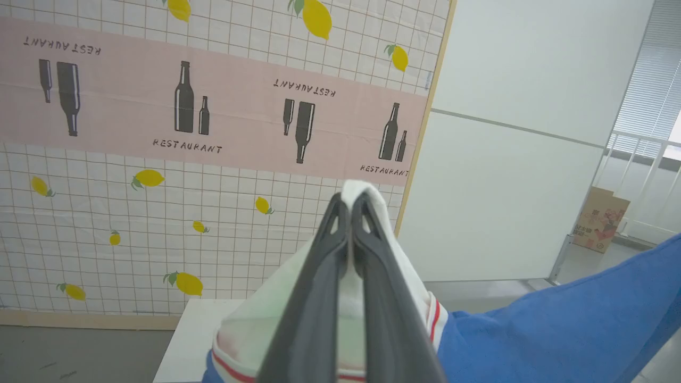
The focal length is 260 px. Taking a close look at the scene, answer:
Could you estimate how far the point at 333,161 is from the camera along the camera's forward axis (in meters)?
0.812

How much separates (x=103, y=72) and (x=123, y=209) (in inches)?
14.47

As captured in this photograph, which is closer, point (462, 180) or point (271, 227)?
point (271, 227)

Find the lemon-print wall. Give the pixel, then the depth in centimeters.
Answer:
(159, 213), 75.0 centimeters

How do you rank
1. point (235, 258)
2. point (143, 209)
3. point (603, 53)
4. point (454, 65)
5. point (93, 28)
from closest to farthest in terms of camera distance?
point (93, 28), point (143, 209), point (235, 258), point (454, 65), point (603, 53)

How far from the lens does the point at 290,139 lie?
764 mm

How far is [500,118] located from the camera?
43.00 inches

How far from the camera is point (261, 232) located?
32.83 inches

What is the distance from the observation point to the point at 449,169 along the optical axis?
1.114m

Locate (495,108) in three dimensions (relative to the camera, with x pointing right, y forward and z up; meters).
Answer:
(0.654, 1.073, 0.310)

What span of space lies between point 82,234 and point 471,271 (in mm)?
1588

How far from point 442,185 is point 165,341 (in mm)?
1192

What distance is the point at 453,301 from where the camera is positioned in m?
1.308

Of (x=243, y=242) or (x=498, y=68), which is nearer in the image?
(x=243, y=242)

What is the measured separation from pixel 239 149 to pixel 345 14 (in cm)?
47.1

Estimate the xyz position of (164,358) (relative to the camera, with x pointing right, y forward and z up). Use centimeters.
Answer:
(-46.0, 65.6, -46.5)

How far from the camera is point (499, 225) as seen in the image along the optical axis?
1278 mm

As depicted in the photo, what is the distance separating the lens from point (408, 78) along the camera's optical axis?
2.578 feet
